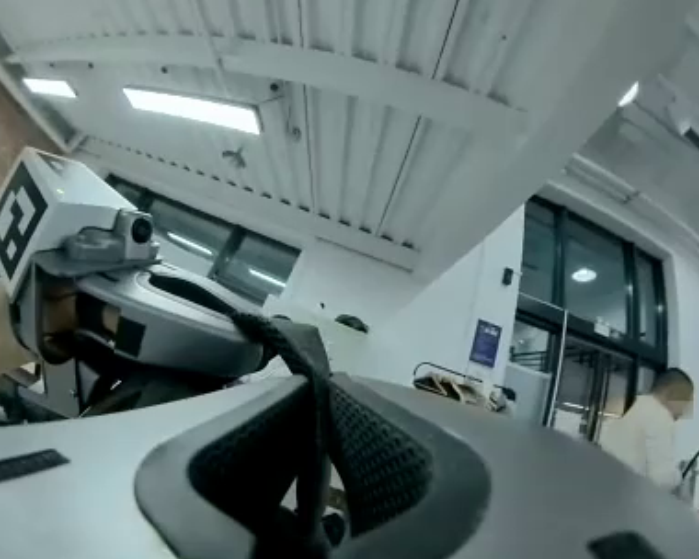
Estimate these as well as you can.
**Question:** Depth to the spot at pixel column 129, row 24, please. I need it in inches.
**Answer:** It's about 52 inches away.

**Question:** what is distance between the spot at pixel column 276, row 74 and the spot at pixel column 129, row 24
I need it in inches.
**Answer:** Just about 64 inches.

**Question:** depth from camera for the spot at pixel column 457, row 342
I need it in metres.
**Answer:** Approximately 3.75 metres.

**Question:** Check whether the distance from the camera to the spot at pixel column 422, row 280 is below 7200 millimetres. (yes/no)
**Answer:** yes

